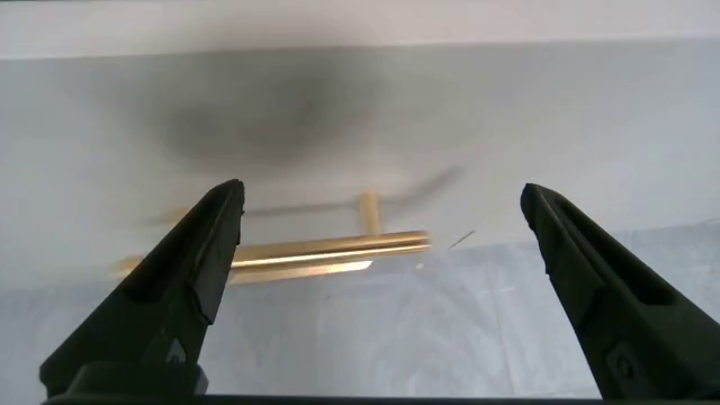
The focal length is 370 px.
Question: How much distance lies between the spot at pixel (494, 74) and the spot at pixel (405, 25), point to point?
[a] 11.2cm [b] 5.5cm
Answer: b

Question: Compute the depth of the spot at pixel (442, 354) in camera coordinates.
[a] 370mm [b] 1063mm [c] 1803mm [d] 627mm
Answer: d

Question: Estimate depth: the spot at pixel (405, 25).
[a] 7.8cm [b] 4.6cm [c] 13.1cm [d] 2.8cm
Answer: c

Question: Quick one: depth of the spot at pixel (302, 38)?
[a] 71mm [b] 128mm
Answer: b

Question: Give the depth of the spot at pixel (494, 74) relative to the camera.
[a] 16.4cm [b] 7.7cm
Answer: a

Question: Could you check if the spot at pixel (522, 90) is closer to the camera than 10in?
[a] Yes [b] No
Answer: a

